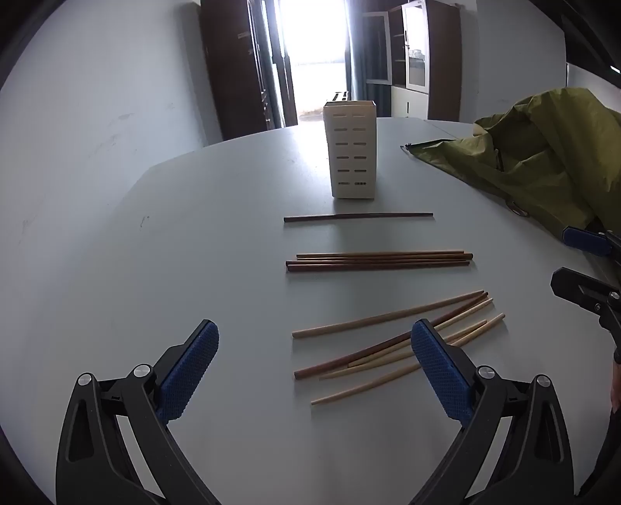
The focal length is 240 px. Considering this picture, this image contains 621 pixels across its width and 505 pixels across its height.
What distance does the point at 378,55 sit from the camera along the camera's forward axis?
6.924 ft

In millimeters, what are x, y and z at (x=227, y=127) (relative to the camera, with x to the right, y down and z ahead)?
(-816, -1214, 1906)

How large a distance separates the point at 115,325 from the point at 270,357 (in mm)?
238

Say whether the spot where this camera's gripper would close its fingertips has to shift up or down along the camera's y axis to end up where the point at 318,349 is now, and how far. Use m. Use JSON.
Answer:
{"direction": "down", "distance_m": 0.051}

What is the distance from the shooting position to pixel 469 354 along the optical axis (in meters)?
0.18

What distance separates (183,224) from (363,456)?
433 millimetres

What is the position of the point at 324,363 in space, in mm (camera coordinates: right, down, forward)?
(9, 95, 198)

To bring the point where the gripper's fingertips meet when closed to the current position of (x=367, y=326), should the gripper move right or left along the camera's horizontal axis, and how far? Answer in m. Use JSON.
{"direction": "right", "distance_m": 0.052}

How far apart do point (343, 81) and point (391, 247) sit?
329.5 cm

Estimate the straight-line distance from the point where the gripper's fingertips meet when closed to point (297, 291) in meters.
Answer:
0.13

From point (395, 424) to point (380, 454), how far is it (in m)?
0.03

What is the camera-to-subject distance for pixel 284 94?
258.5 cm

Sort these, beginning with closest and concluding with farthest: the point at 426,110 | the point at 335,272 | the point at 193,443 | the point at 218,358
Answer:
the point at 193,443 → the point at 218,358 → the point at 335,272 → the point at 426,110

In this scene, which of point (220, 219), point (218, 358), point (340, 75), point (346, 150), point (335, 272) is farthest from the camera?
point (340, 75)

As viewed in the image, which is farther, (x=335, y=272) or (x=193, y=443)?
(x=335, y=272)

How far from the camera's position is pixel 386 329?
0.21m

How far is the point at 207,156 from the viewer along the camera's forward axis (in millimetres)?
662

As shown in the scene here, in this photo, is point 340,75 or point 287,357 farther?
point 340,75

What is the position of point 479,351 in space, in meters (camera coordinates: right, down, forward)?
(0.166, 0.096, 0.184)

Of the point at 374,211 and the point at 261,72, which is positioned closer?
the point at 374,211

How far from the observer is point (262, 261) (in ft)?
0.98

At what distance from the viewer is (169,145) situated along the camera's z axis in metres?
1.08

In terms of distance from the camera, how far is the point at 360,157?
330mm

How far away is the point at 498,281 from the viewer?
0.24 meters

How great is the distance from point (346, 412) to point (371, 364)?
0.05 m

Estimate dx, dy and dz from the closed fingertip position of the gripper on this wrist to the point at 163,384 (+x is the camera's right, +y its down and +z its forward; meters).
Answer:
(-0.049, 0.007, -0.072)

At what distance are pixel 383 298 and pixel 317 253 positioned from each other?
10.1 centimetres
